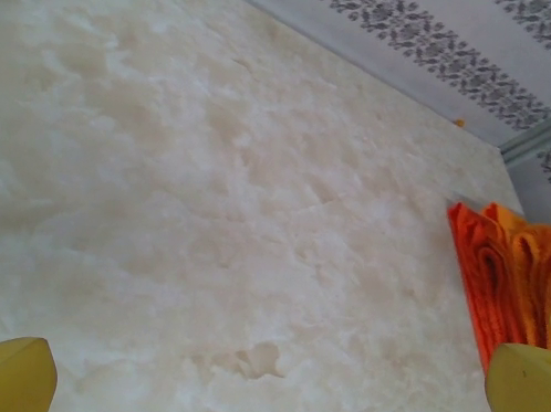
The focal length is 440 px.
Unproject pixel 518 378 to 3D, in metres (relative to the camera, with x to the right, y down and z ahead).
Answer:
(0.047, 0.034, 0.085)

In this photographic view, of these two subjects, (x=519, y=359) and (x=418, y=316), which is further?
(x=418, y=316)

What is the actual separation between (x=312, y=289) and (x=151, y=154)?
18.2cm

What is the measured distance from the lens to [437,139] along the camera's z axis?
69.9cm

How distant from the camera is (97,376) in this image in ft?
0.836

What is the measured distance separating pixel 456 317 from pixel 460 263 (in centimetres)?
8.5

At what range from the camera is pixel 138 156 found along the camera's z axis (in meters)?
0.341

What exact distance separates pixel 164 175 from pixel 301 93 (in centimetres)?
23.7

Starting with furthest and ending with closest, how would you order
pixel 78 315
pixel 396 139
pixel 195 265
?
1. pixel 396 139
2. pixel 195 265
3. pixel 78 315

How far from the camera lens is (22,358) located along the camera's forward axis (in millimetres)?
83

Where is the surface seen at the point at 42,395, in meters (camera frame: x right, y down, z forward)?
(-0.049, 0.040, 0.090)

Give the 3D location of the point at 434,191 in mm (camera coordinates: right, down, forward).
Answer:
(222, -20, 613)

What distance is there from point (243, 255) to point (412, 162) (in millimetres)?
346

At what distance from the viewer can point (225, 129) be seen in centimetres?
41.2

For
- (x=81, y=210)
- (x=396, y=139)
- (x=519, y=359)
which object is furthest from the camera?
(x=396, y=139)

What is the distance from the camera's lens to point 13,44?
1.039 ft

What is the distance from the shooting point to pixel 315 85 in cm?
54.7

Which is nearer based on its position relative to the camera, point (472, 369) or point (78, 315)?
point (78, 315)

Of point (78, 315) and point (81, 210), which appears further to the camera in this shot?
point (81, 210)

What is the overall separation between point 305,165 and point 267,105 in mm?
77

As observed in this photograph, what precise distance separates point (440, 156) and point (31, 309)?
60.0cm

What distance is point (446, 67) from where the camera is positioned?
0.704 metres

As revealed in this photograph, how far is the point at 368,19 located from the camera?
2.013ft
